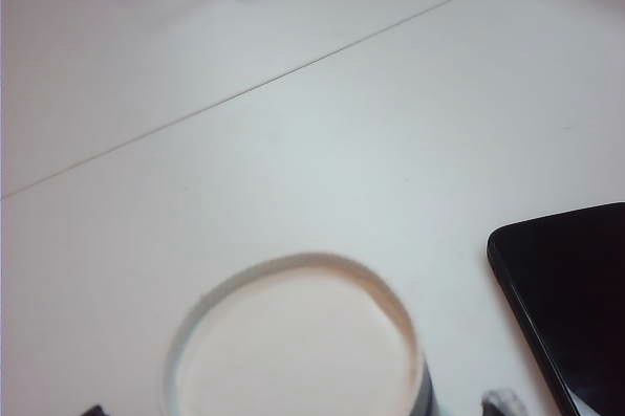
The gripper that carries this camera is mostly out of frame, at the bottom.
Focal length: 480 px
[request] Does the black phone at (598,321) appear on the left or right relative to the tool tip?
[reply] right
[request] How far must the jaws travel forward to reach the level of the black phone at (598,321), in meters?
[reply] 0.084
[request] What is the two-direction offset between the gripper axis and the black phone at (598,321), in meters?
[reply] right by 0.110, then down by 0.052
